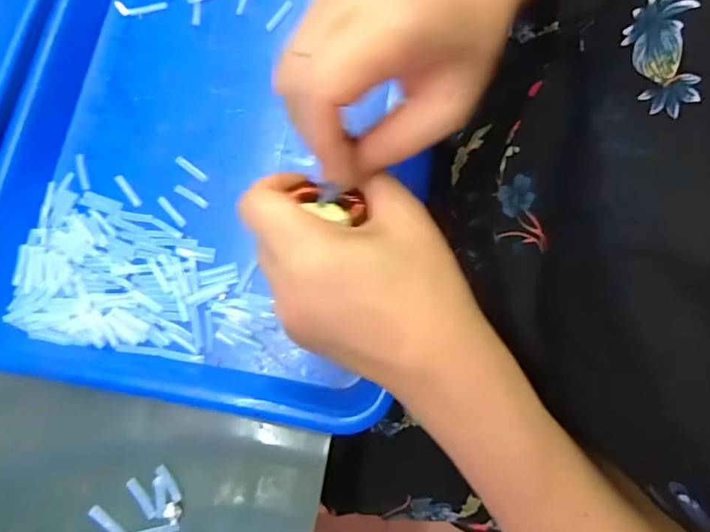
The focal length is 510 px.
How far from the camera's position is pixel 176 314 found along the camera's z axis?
0.31 m

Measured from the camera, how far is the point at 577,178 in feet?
0.77

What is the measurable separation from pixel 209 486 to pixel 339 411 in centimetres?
9.0

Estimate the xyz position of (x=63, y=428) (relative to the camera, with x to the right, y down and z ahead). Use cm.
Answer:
(-16.7, 9.1, 31.2)

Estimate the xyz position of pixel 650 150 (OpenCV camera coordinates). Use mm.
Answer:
(118, -47, 199)

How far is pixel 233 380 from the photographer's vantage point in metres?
0.30

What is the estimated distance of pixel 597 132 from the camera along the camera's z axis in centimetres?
22.2

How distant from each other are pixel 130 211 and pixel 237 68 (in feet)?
0.38

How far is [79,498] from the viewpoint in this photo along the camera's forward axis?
30.8 centimetres

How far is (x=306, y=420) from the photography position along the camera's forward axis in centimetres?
28.3

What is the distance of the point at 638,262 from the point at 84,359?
28.2 centimetres

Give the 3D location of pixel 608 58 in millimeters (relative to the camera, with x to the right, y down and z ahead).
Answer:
(116, -95, 223)

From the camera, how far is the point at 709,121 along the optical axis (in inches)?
7.15

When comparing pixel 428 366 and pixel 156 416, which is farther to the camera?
pixel 156 416

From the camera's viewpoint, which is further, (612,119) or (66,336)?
(66,336)

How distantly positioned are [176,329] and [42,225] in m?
0.11

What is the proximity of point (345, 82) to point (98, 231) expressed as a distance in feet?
0.69

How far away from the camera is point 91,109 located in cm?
33.2

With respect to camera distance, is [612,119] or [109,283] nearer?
[612,119]

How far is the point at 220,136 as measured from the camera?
0.33 meters

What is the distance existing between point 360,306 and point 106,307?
0.18 meters
